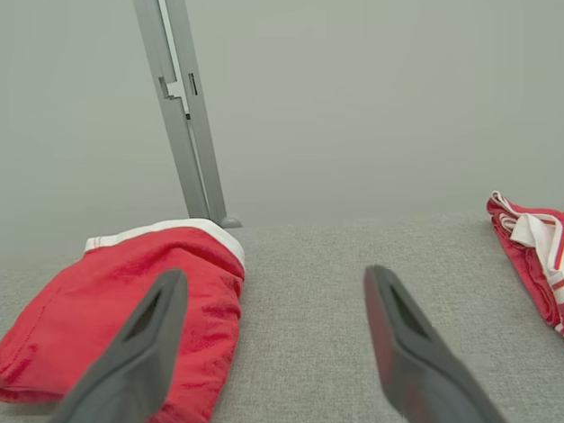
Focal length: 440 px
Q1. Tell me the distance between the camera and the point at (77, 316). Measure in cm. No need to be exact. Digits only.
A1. 27

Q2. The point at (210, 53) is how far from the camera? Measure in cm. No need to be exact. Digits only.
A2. 72

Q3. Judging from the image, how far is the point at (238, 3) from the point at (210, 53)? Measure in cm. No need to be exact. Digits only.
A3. 9

